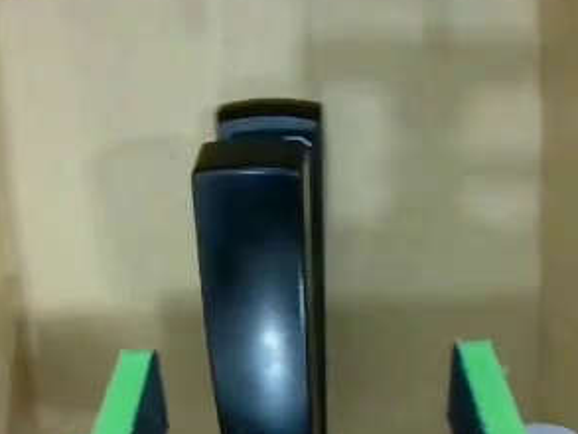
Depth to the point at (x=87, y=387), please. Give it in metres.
Approximately 0.249 metres.
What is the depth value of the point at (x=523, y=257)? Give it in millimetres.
The depth is 225 millimetres.
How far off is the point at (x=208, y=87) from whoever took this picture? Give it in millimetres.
It's roughly 219 millimetres from the lens.
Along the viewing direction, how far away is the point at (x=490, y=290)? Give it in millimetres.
The depth is 229 millimetres.
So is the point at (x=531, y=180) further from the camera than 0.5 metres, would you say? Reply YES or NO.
NO.
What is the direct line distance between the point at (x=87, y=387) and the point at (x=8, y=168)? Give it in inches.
3.3 inches or so.
